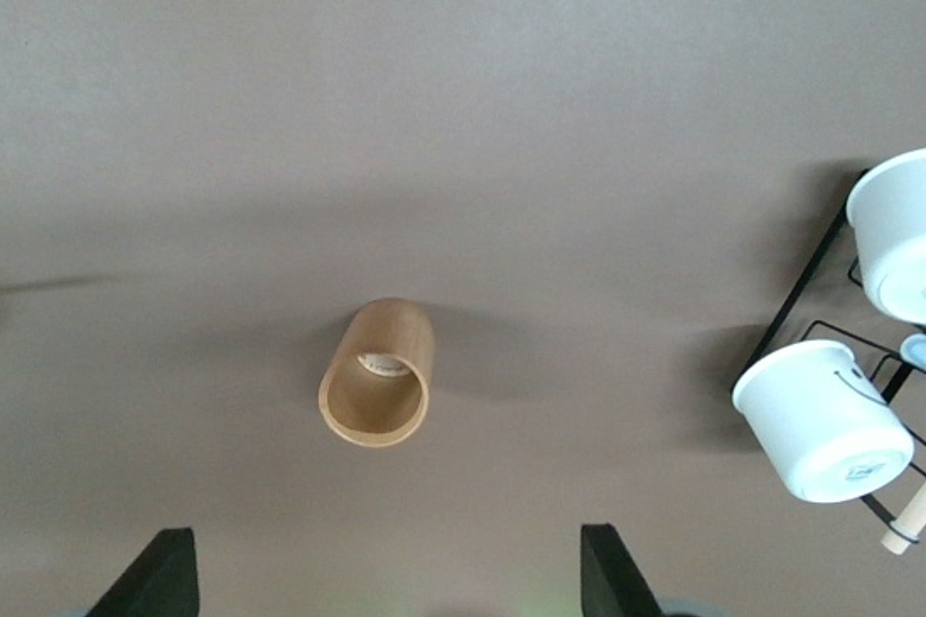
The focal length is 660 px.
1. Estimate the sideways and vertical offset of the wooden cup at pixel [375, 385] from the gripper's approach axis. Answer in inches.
It's 1.4in left and 2.5in down in the gripper's frame.
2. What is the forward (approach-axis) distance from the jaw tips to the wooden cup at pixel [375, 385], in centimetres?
I'd say 39.5cm.
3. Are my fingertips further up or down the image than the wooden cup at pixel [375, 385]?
The fingertips are further down in the image.
